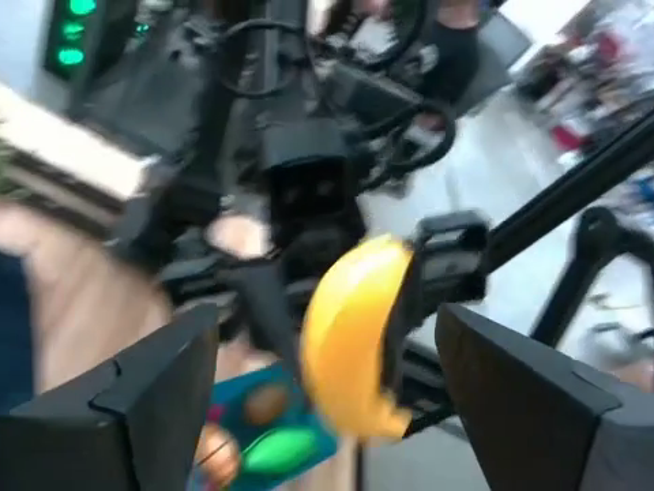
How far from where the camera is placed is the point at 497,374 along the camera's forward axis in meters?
0.083

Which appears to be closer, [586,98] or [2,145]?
[2,145]

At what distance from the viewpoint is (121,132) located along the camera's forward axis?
1705mm

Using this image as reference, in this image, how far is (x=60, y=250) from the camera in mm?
547

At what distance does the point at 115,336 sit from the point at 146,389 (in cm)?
52.3

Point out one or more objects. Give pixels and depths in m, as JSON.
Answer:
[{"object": "banana", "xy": [354, 334], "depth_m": 0.132}]

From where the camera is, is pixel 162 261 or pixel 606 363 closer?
pixel 162 261

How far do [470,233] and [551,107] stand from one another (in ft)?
19.363

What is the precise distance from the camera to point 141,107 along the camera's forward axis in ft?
6.150

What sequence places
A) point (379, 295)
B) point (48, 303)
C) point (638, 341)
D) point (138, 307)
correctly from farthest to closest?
point (638, 341), point (138, 307), point (48, 303), point (379, 295)

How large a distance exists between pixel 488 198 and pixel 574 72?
232.6 cm

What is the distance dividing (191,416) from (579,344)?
3.871m

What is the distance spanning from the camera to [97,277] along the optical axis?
555 millimetres

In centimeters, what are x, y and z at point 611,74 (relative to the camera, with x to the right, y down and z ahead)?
(302.6, -182.7, 491.6)

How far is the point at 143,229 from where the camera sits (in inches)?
23.34

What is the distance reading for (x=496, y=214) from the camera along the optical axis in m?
3.789

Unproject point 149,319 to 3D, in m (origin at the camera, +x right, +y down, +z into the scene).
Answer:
(-0.233, 0.097, 0.561)

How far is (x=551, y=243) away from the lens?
434.6 cm
